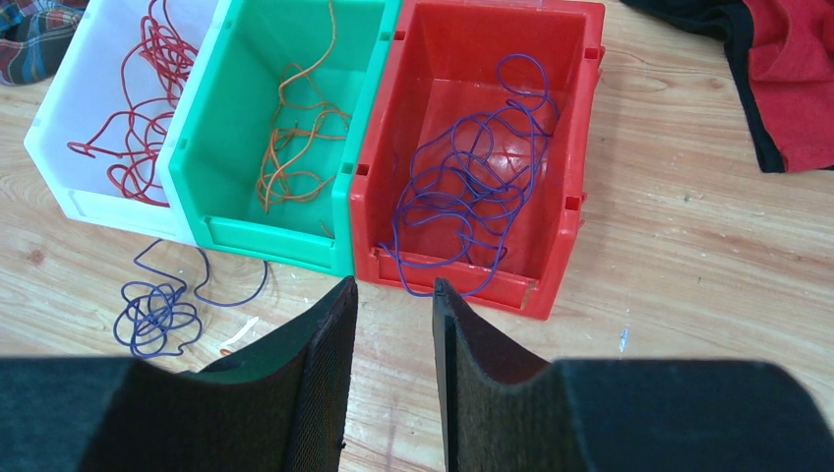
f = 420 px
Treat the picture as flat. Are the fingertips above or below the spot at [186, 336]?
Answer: above
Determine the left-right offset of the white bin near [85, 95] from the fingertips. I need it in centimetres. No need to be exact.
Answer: 24 centimetres to the left
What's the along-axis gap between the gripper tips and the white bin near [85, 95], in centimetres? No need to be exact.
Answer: 20 centimetres
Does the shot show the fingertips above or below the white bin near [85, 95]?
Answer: below
